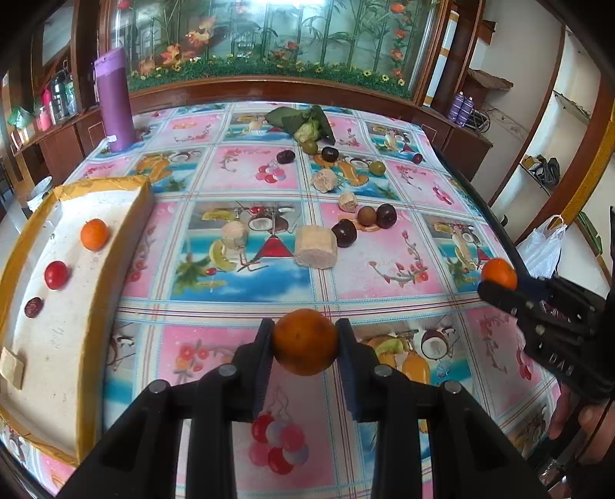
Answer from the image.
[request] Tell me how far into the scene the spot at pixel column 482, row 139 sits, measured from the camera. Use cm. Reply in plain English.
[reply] As far as I can tell, the spot at pixel column 482, row 139 is 101.8 cm from the camera.
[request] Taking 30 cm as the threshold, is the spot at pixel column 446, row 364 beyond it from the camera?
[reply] no
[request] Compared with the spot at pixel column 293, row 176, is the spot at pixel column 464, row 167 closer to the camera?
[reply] no
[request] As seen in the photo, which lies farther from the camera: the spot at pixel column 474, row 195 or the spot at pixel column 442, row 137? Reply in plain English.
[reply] Of the spot at pixel column 474, row 195 and the spot at pixel column 442, row 137, the one sitting further away is the spot at pixel column 442, row 137.
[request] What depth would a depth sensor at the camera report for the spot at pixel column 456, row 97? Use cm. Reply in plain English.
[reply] The distance from the camera to the spot at pixel column 456, row 97 is 90.9 cm.
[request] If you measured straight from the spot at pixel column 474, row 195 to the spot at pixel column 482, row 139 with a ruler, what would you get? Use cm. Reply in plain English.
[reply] Going straight from the spot at pixel column 474, row 195 to the spot at pixel column 482, row 139 covers 121.1 cm.
